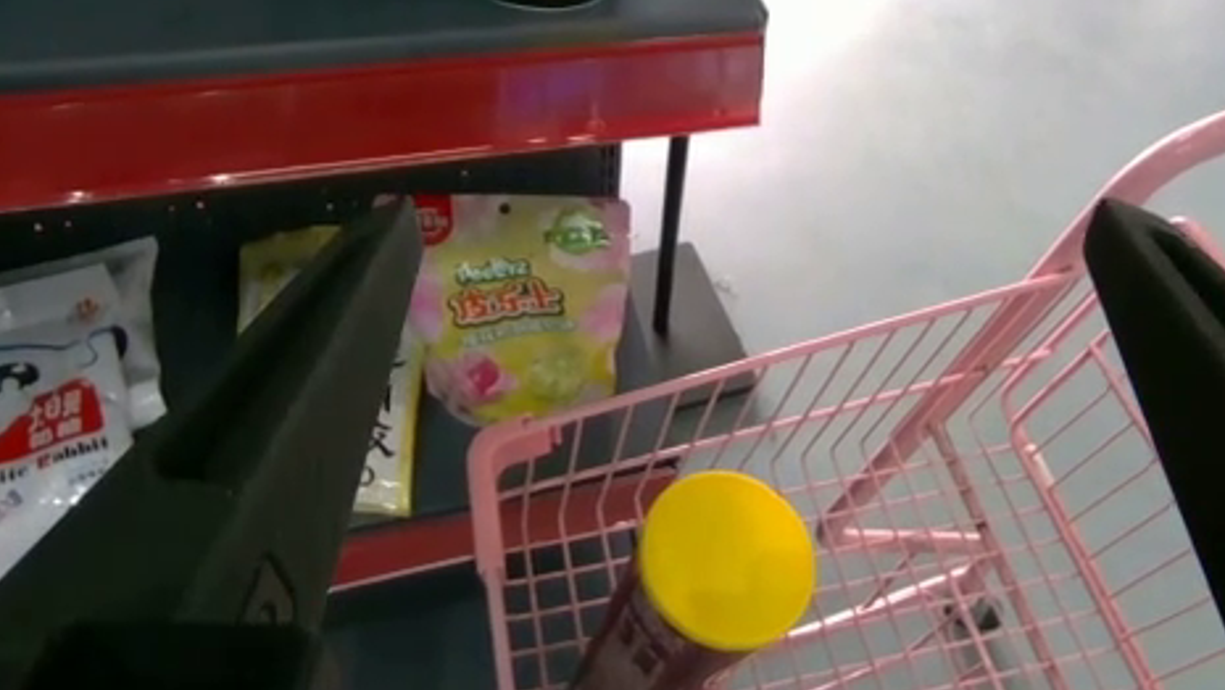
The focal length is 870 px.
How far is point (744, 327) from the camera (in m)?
1.442
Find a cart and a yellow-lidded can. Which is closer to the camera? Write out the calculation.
Cart: pixel (928, 420), depth ≈ 61.1 cm
Yellow-lidded can: pixel (717, 585), depth ≈ 32.2 cm
Compare the depths: 32.2 < 61.1
Closer: yellow-lidded can
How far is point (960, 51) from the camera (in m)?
1.928
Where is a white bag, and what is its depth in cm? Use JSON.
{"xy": [9, 351], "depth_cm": 63.0}
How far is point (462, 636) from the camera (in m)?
0.928
